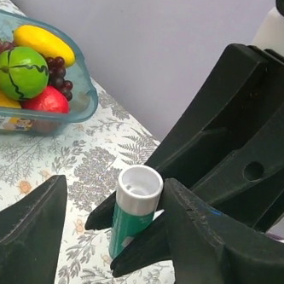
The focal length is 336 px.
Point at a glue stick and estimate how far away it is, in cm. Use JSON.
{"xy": [134, 212], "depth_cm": 14.6}
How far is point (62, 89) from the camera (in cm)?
59.8
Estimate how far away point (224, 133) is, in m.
0.18
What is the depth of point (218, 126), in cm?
17.6
